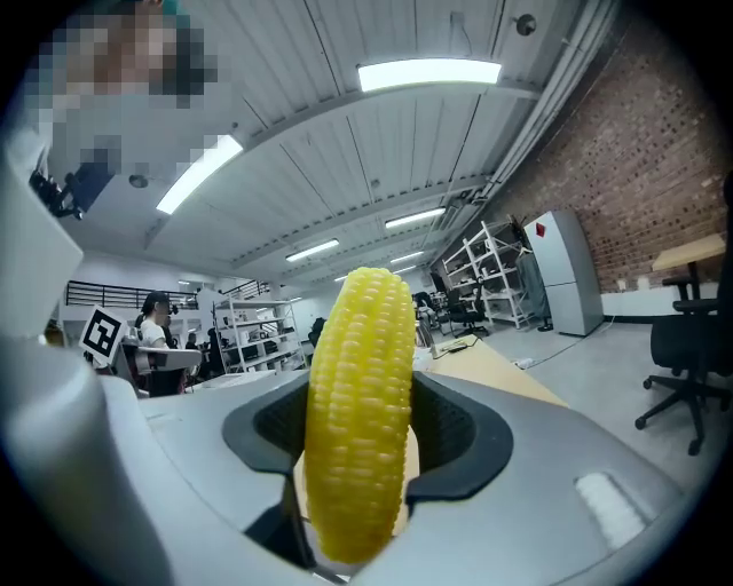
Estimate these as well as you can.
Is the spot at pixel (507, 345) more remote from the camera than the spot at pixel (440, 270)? No.
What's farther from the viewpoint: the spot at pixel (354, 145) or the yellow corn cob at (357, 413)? I think the spot at pixel (354, 145).
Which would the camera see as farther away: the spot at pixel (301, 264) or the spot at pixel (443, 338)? the spot at pixel (301, 264)
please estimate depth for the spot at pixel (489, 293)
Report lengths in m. 3.39 m from the camera.
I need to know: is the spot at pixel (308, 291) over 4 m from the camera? Yes.
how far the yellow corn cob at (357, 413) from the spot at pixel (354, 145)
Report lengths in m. 2.30 m or so.
